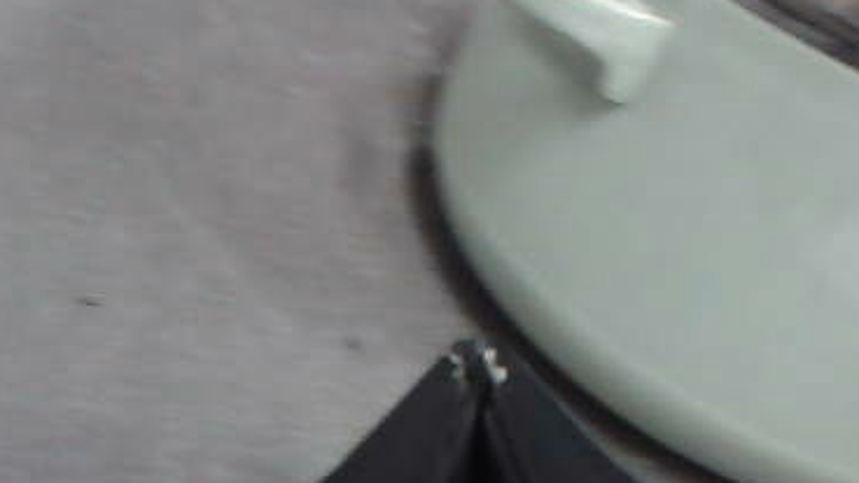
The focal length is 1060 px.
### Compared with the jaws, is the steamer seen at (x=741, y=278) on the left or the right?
right

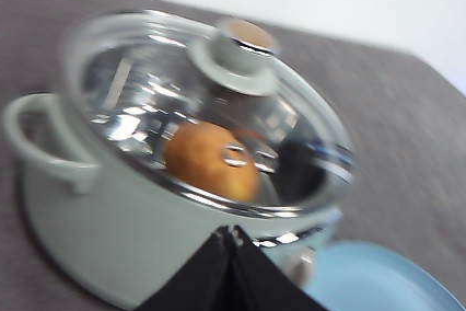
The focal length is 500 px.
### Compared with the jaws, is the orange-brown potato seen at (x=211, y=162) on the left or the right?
left

